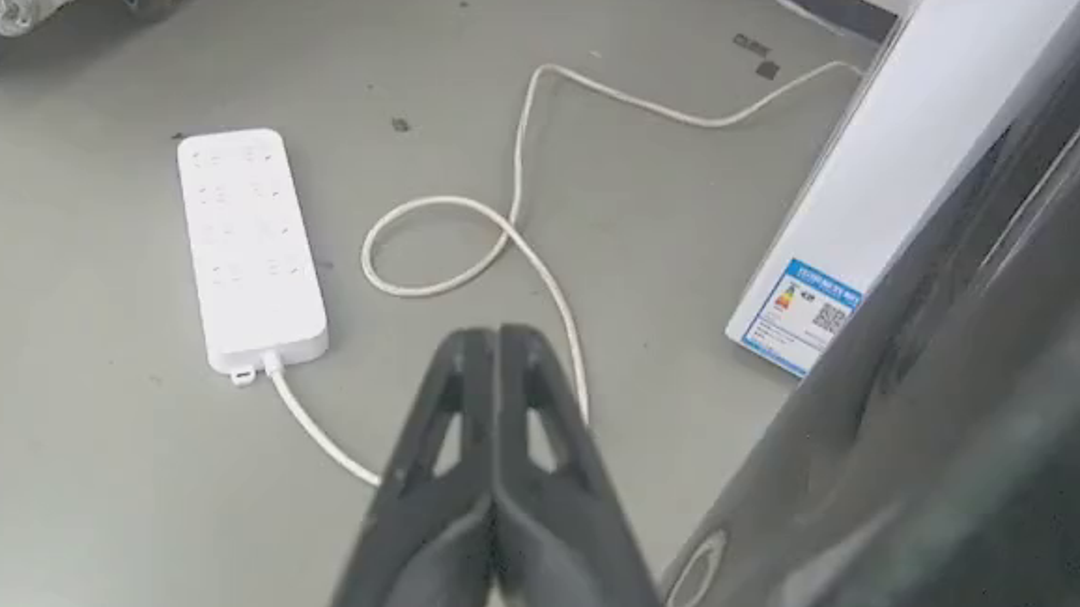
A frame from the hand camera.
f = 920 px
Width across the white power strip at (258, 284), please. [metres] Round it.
0.09m
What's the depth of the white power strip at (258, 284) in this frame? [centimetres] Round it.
74cm
